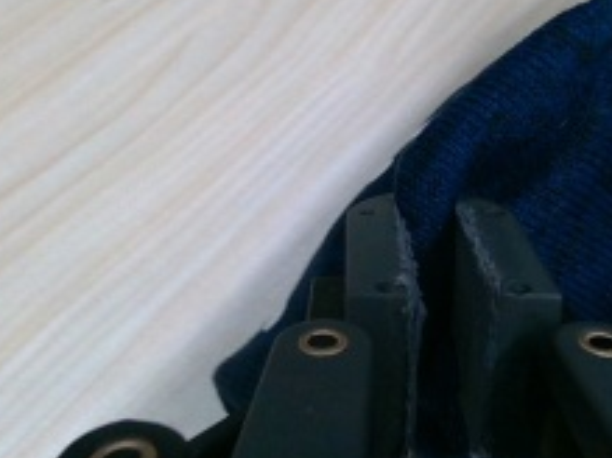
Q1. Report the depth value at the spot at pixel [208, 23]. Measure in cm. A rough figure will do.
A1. 28 centimetres

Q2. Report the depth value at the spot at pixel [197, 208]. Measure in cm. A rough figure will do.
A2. 24 centimetres

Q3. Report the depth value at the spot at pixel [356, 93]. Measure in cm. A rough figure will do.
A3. 26 centimetres

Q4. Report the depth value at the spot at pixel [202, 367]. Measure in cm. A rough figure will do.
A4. 21 centimetres

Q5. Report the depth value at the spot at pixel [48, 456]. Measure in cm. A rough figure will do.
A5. 20 centimetres

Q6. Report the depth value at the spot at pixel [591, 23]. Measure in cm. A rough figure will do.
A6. 11 centimetres

